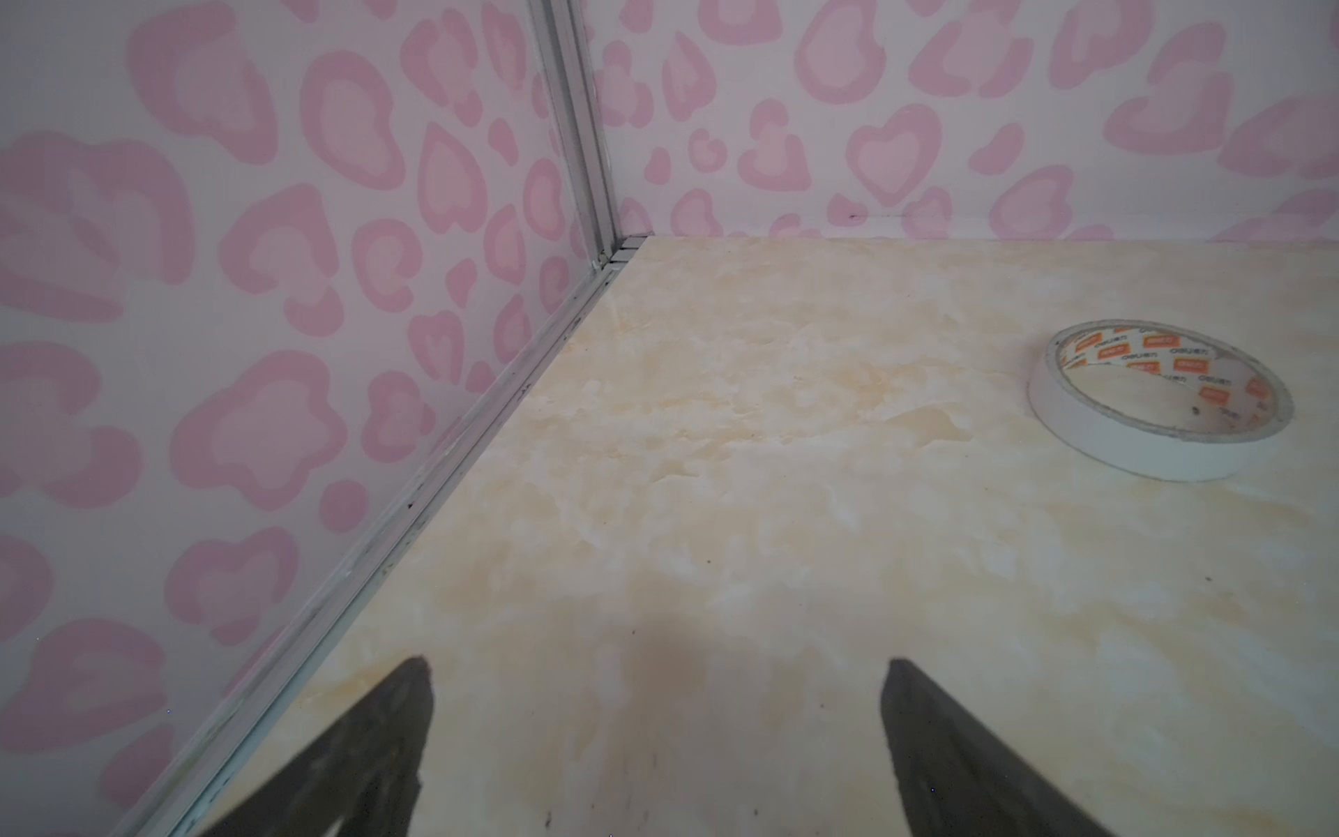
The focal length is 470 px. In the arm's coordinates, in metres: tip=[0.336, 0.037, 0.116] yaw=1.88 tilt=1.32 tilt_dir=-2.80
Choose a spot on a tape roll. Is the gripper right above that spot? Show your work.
Tape roll: pixel (1164, 451)
Where the gripper would land: (692, 815)
Gap right in the image ≈ 0.226 m
Gap up in the image ≈ 0.110 m
Image right, in the arm's axes = (cos(yaw), sin(yaw)) = (cos(1.88), sin(1.88)) = (-0.304, 0.953)
Image up, in the arm's axes = (-sin(yaw), cos(yaw)) = (-0.953, -0.304)
Move = gap right · image right + gap up · image up = 0.226 · (-0.304, 0.953) + 0.110 · (-0.953, -0.304) = (-0.174, 0.182) m
New position = tip + move = (0.336, 0.037) + (-0.174, 0.182) = (0.162, 0.219) m
Length of the move = √((-0.174)² + 0.182²) = 0.252 m
Lined up (within 0.02 m)? 0.252 ≥ 0.02, so no
